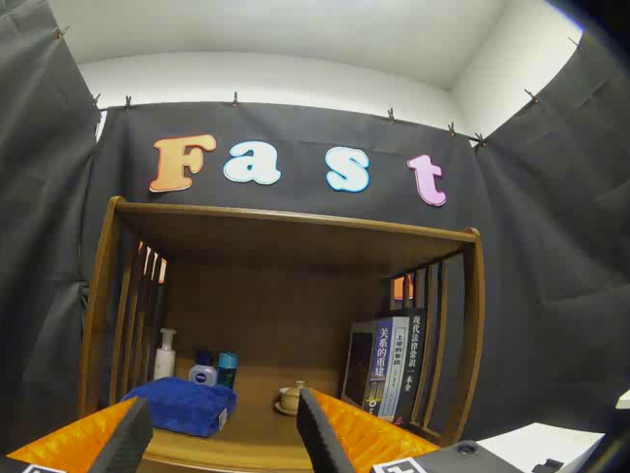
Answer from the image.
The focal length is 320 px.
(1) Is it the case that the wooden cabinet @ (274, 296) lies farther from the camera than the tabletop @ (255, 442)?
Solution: Yes
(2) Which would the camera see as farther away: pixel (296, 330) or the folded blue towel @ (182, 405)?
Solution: pixel (296, 330)
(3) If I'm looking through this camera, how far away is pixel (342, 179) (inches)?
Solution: 55.7
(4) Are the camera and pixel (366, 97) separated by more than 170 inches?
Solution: No
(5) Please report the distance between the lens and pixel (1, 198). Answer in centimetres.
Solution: 57.0
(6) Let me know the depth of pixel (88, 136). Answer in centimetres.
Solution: 113.8
